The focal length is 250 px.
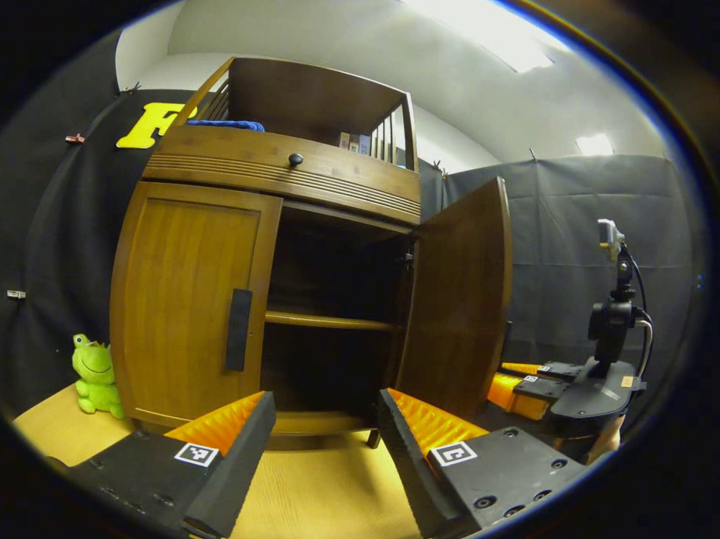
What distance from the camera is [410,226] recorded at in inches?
20.30

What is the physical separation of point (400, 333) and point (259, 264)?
320mm

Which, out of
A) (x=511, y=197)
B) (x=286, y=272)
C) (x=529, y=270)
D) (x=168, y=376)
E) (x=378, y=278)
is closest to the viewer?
(x=168, y=376)

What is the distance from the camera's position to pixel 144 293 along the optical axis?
0.942 ft

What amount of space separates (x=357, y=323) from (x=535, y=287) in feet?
3.09

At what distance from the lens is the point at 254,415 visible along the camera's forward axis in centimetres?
10.1

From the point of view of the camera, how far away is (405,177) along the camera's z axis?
0.52 m

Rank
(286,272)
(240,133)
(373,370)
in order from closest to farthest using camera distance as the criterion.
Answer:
(240,133)
(373,370)
(286,272)

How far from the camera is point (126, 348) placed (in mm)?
258

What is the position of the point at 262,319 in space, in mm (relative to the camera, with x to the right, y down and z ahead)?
(-156, 92, 373)

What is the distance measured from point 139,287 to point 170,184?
0.689 ft

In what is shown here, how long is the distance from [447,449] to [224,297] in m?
0.38

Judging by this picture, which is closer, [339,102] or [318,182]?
[318,182]

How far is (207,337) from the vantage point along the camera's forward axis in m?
0.33

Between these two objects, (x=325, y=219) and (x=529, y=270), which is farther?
(x=529, y=270)

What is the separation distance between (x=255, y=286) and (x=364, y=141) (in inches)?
26.83

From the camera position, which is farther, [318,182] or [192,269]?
[318,182]

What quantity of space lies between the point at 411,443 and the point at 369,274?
2.081 ft

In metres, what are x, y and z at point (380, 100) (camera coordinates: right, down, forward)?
(0.097, -0.642, 0.651)

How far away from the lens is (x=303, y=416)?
1.499ft

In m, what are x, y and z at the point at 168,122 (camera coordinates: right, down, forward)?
(-0.725, -0.696, 0.597)

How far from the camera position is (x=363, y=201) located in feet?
1.53

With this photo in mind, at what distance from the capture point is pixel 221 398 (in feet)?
1.08
